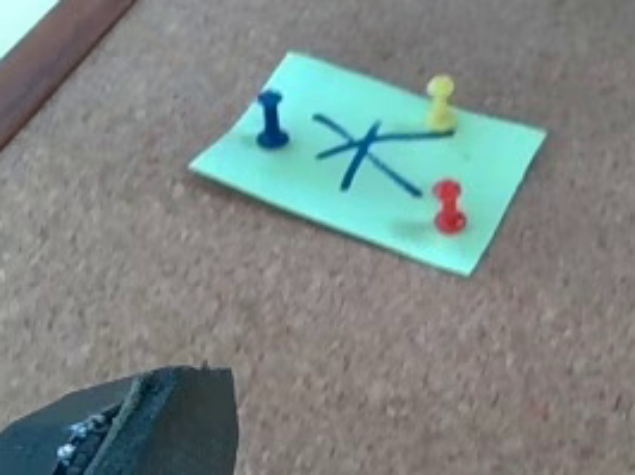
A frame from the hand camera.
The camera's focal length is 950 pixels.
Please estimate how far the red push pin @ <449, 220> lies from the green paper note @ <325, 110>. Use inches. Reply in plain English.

About 2.0in apart.

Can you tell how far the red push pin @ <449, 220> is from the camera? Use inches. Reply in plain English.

It's 9.0in away.

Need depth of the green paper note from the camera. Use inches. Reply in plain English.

Estimated at 9.9in.

